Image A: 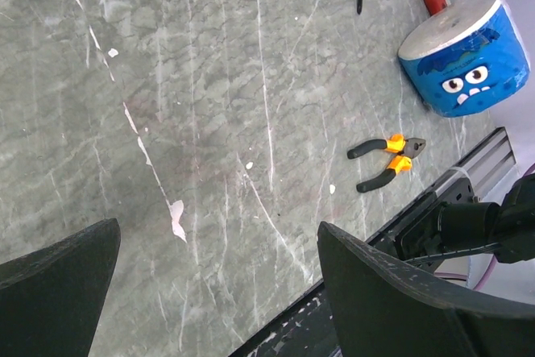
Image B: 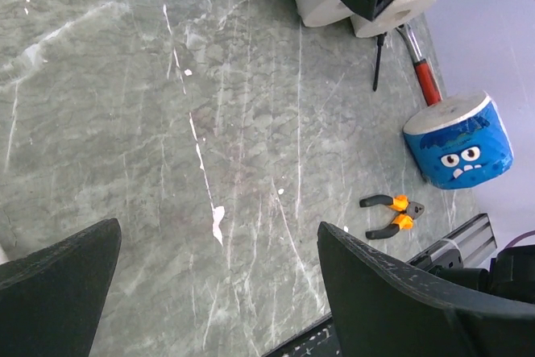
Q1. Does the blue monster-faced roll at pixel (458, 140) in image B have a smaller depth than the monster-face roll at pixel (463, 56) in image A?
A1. no

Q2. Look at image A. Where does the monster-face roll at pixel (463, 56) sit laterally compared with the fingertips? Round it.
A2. right: 26 cm

